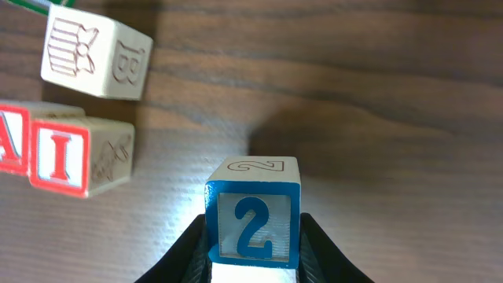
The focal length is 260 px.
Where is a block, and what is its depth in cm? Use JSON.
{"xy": [252, 188], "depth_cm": 7.6}
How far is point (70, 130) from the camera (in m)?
0.102
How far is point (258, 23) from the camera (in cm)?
11.4
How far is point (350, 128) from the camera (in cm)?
11.1
